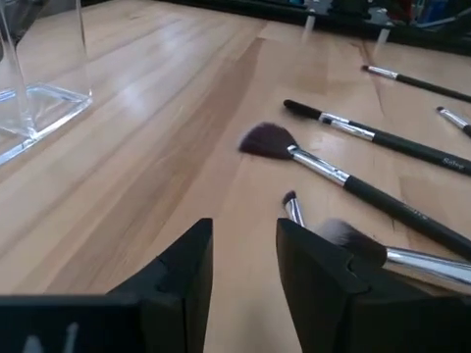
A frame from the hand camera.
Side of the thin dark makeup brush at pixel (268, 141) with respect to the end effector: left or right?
right
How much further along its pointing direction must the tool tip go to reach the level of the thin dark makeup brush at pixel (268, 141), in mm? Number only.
99
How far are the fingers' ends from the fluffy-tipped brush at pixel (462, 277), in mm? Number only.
90
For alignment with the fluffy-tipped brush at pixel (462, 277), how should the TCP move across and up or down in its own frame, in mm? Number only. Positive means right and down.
86, 23
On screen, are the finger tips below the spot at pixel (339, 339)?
no
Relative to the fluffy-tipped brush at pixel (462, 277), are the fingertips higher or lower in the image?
higher
